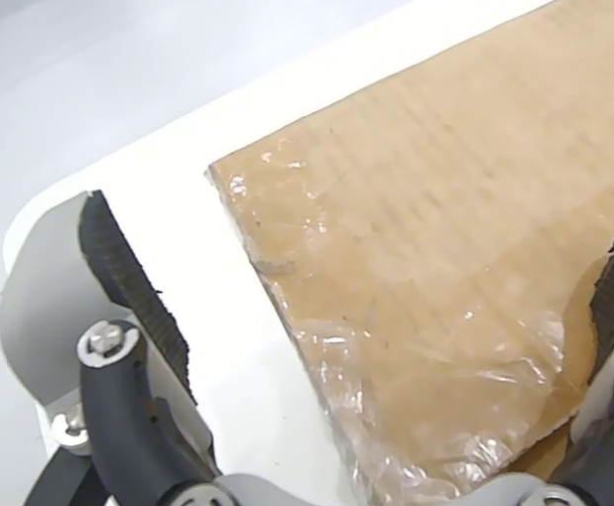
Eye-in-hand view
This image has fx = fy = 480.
* **greater camera distance (the spot at pixel (587,192), the spot at pixel (202,375)):** the spot at pixel (202,375)
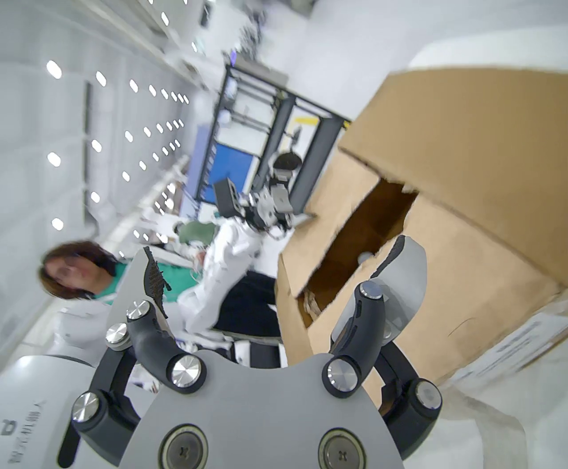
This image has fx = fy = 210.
* **greater camera distance (the spot at pixel (383,16), the spot at pixel (331,49)):** the spot at pixel (331,49)
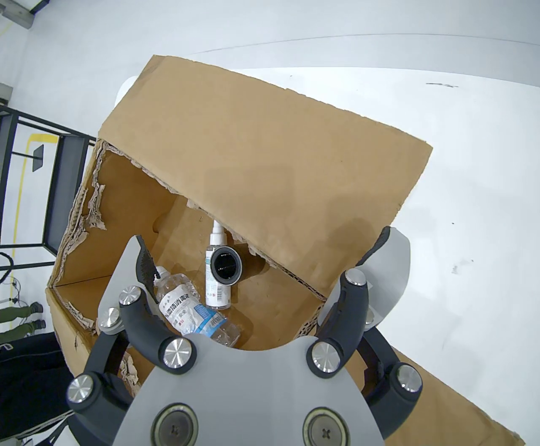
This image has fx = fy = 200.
* **greater camera distance (the spot at pixel (399,305), the spot at pixel (117,56)):** the spot at pixel (117,56)
